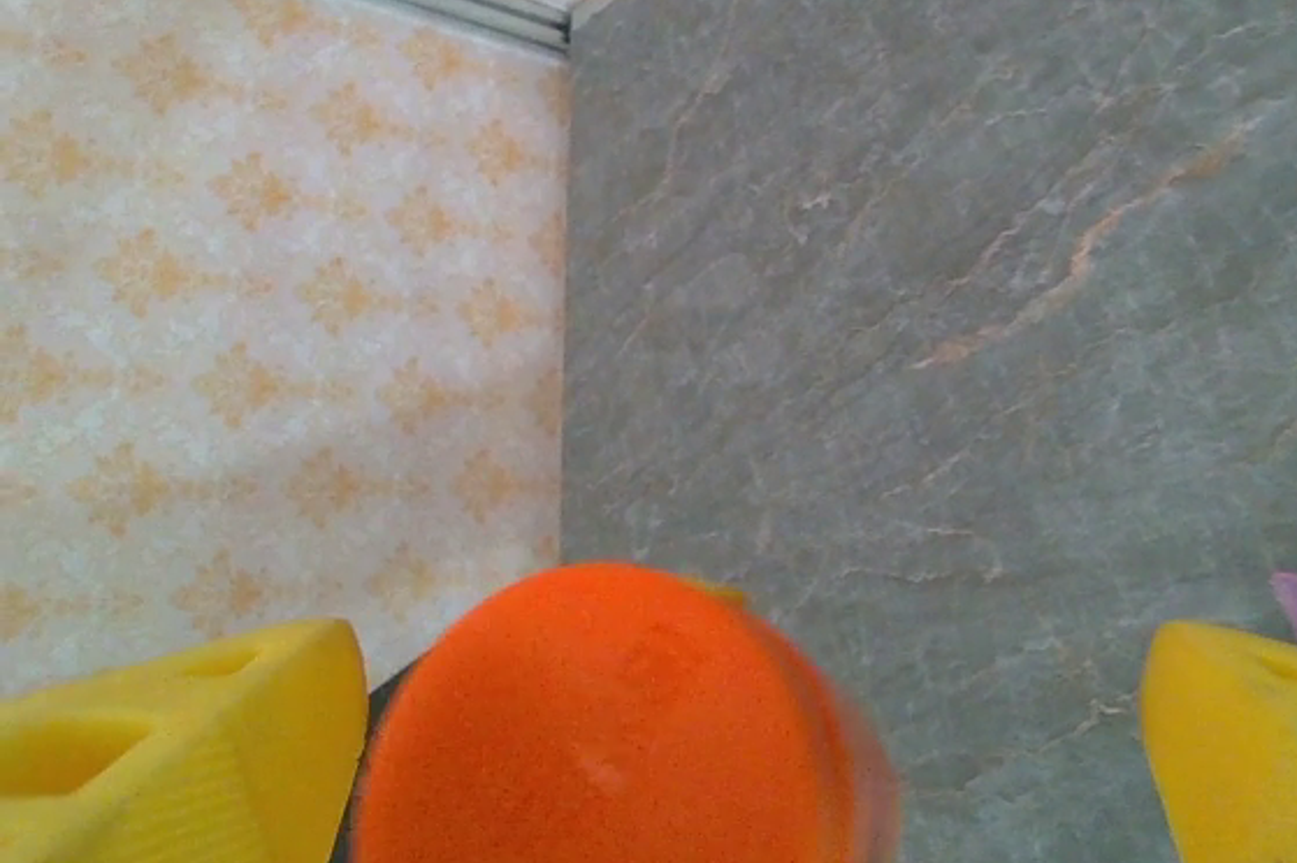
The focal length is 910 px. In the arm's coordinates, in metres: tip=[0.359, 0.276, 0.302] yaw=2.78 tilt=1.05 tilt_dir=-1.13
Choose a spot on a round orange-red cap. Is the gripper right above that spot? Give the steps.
Round orange-red cap: at (606, 731)
Going straight down, the gripper lands at: (755, 665)
Gap right in the image ≈ -0.011 m
Gap up in the image ≈ -0.006 m
Image right, in the arm's axes = (cos(yaw), sin(yaw)) = (cos(2.78), sin(2.78)) = (-0.935, 0.354)
Image up, in the arm's axes = (-sin(yaw), cos(yaw)) = (-0.354, -0.935)
Move = gap right × image right + gap up × image up = -0.011 × (-0.935, 0.354) + (-0.006) × (-0.354, -0.935) = (0.012, 0.002) m
Goal = tip + move = (0.359, 0.276) + (0.012, 0.002) = (0.371, 0.278) m
Distance to move = √(0.012² + 0.002²) = 0.012 m
Lined up (within 0.02 m)? 0.012 < 0.02, so yes
